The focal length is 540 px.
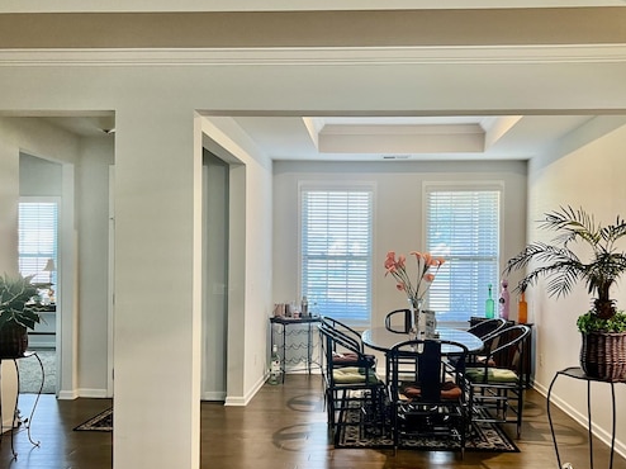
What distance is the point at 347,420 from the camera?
4643mm

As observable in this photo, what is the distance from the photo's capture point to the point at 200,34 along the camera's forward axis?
9.59ft

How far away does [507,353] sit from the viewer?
5875 mm

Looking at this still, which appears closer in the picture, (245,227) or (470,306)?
(245,227)

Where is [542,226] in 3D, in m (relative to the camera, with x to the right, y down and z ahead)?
(2.41, -0.09, 5.61)

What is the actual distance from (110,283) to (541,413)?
4.36 meters

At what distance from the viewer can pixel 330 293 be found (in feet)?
22.0

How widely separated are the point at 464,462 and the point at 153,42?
10.9 feet

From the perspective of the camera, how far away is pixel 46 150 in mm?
5092

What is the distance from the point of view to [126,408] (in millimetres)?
3166

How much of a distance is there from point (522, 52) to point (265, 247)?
391cm

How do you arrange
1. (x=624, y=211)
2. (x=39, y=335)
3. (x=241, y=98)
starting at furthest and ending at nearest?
(x=39, y=335) → (x=624, y=211) → (x=241, y=98)

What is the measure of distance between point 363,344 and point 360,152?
238 centimetres

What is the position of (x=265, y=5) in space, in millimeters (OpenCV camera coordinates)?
(-219, -1062, 2593)

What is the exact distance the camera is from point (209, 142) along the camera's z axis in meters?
4.21

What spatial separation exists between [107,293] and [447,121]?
4.00m

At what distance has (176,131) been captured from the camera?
3188 mm

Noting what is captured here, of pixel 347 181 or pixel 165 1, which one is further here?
pixel 347 181

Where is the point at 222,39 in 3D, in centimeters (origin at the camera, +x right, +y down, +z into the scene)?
(-48, -104, 299)

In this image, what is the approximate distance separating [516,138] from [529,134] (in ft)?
0.61

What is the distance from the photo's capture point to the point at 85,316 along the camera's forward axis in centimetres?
559

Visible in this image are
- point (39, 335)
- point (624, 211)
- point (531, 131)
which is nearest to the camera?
point (624, 211)
